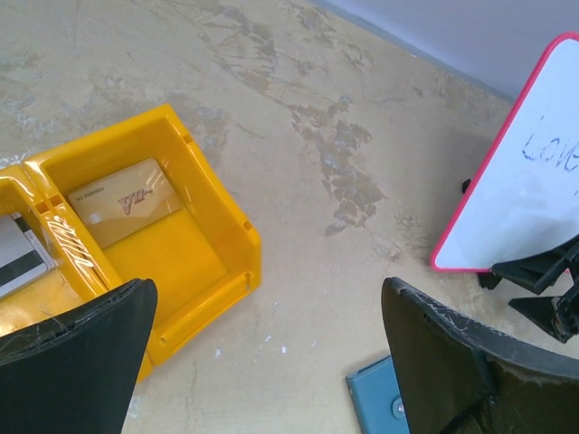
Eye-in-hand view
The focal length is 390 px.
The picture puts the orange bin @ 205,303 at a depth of 33.2 centimetres.
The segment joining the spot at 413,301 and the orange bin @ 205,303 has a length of 24.9 centimetres.
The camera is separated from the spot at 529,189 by 50.2 centimetres.
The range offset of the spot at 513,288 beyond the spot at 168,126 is 28.9 centimetres.
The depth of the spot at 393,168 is 54.9 centimetres.
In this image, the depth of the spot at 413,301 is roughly 11.4 centimetres.
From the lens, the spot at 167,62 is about 41.9 centimetres away.
